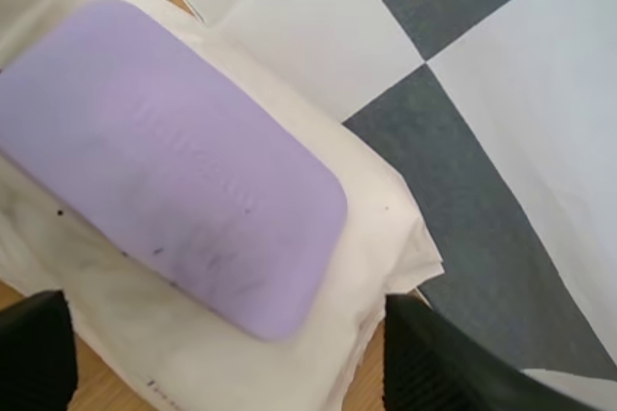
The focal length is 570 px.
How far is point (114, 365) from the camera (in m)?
0.173
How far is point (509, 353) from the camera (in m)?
0.288
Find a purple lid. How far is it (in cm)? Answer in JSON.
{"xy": [108, 112], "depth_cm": 16.2}
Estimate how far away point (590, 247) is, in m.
0.219
